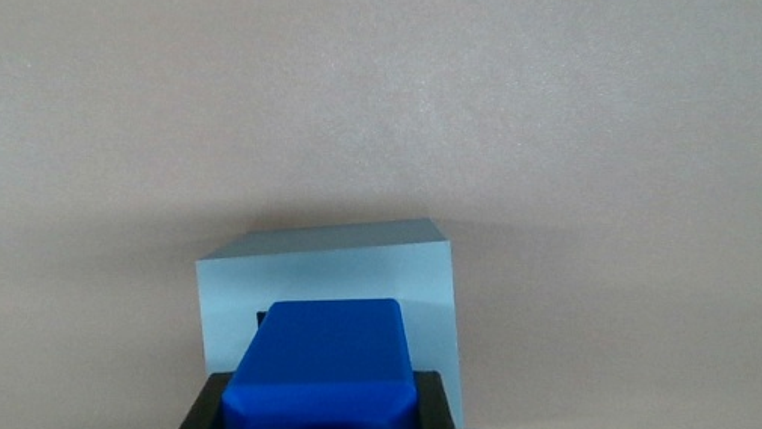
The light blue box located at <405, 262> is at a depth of 8 inches.
